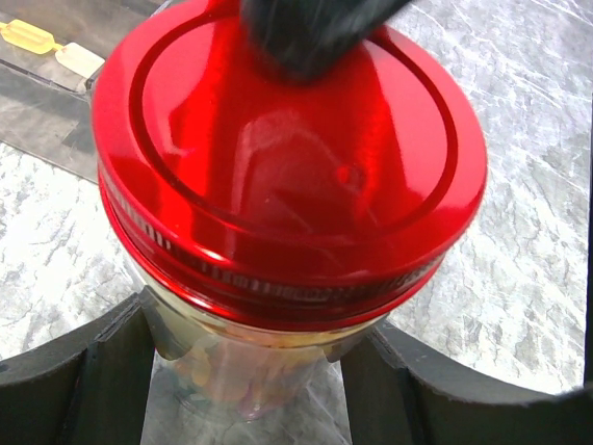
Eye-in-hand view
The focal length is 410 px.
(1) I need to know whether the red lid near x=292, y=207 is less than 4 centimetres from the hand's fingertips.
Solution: No
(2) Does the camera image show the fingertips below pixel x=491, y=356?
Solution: No
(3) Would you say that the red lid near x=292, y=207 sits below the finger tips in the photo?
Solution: No
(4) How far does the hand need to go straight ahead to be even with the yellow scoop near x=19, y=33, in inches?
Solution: Approximately 6.6 inches
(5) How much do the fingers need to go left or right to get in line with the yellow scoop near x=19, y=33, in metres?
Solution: 0.144 metres to the left
